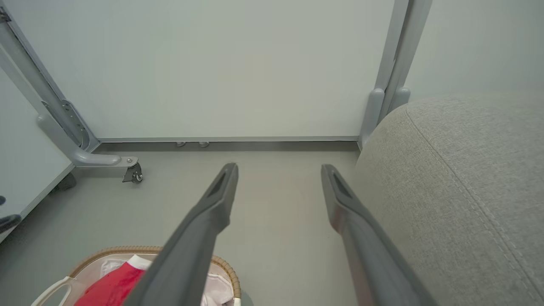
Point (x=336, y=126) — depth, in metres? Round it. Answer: 0.65
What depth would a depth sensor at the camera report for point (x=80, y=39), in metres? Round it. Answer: 0.53
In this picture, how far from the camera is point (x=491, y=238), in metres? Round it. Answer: 0.16
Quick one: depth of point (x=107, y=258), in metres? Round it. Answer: 0.35
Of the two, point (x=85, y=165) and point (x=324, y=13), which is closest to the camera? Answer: point (x=324, y=13)
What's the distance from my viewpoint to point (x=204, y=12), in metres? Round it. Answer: 0.48
